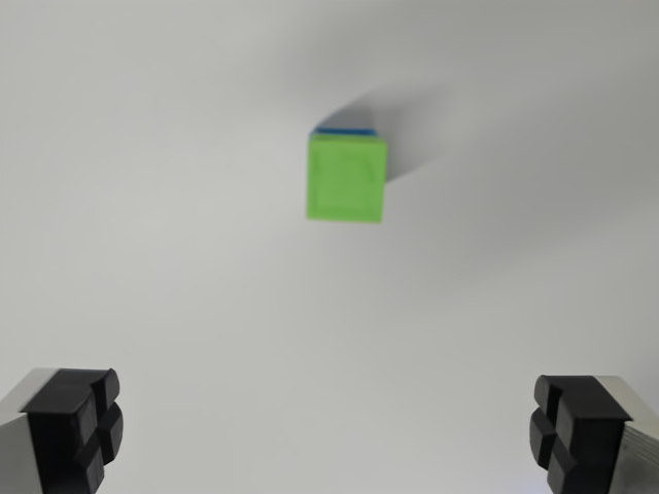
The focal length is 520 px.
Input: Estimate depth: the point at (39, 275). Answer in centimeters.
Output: 50.0
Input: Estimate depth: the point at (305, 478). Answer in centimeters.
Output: 56.6
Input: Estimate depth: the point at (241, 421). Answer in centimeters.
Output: 54.6
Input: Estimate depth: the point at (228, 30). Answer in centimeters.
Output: 43.1
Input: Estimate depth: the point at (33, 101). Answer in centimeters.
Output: 45.1
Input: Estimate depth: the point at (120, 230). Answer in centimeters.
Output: 48.4
